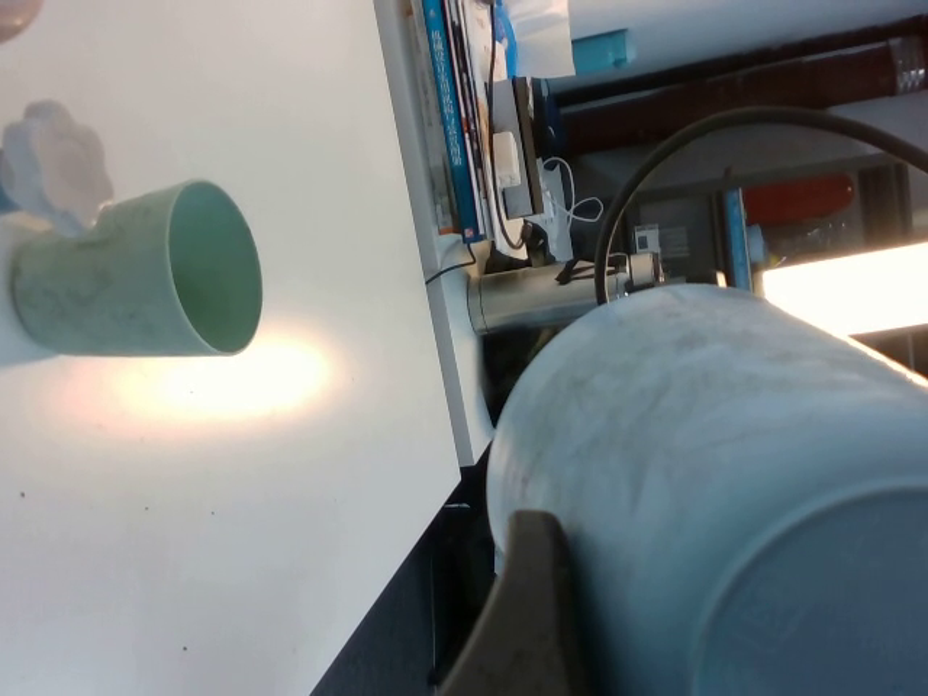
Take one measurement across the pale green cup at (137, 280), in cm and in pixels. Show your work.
Real size ≈ 6.6 cm
Edge pixels: (137, 199), (137, 354)
Size in the image = 354 − 199 = 155 px
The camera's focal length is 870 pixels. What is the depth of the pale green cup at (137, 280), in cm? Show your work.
Depth = focal length × real size / size in the image = 870 × 6.6 / 155 = 37.0 cm
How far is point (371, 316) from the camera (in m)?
0.80
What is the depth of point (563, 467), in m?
0.12
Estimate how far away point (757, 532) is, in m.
0.08
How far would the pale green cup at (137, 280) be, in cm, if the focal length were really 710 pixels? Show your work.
Depth = focal length × real size / size in the image = 710 × 6.6 / 155 = 30.2 cm
